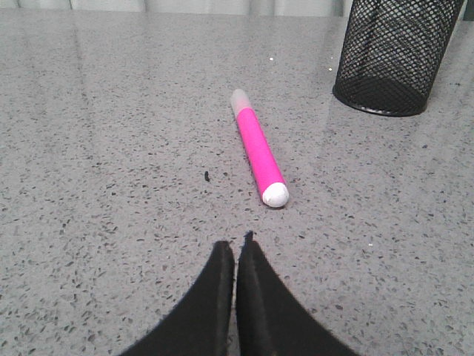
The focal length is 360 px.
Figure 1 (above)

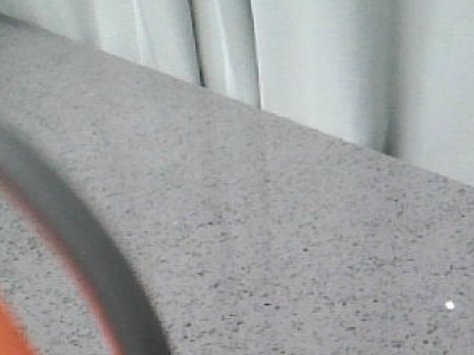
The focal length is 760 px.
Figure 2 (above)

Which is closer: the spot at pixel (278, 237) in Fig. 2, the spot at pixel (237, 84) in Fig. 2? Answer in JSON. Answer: {"result": "spot at pixel (278, 237) in Fig. 2"}
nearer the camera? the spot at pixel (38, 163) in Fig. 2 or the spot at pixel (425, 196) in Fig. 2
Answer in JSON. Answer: {"result": "spot at pixel (38, 163) in Fig. 2"}
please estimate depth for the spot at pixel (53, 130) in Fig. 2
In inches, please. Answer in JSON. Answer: {"result_in": 22.6}
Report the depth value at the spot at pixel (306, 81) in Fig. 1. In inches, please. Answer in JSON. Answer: {"result_in": 14.2}
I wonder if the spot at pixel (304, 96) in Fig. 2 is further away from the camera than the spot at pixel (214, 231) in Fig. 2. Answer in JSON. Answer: {"result": true}
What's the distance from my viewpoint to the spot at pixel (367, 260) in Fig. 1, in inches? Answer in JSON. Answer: {"result_in": 6.9}
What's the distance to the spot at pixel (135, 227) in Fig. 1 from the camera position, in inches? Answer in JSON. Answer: {"result_in": 7.3}
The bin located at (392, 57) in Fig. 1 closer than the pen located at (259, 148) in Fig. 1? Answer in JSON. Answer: {"result": false}
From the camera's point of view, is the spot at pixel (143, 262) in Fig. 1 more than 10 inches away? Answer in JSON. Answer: {"result": false}
